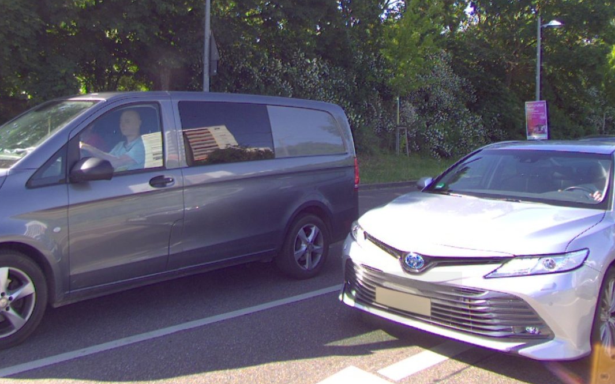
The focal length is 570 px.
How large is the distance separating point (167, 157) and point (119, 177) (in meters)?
0.53

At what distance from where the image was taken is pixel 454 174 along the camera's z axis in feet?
18.9

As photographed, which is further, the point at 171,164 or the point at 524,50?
the point at 524,50

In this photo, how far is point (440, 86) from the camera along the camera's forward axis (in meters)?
27.4

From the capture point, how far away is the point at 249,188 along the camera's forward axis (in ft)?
17.5

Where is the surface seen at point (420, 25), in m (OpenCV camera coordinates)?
(4.34, -6.26, 22.79)

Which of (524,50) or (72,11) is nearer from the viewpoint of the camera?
(72,11)

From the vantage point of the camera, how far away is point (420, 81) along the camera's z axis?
74.0 ft

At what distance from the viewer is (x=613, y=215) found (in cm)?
445

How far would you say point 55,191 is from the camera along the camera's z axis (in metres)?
4.00

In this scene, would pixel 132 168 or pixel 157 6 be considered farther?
pixel 157 6

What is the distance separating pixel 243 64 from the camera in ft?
65.8

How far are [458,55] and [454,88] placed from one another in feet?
7.05

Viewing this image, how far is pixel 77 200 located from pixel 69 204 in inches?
2.5

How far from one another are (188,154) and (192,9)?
491 inches

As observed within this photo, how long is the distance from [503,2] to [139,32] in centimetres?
2149

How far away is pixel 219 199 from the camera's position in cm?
511

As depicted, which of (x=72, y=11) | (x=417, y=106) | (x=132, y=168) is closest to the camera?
(x=132, y=168)

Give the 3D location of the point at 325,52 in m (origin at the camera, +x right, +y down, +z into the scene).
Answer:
(0.82, -6.14, 26.15)

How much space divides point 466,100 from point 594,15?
6.71 m

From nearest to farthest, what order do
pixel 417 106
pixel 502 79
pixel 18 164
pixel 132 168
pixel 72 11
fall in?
pixel 18 164 < pixel 132 168 < pixel 72 11 < pixel 417 106 < pixel 502 79

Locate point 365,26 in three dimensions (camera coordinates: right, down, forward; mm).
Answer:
(2562, -7122, 25683)

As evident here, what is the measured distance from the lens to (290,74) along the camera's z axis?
2117 centimetres
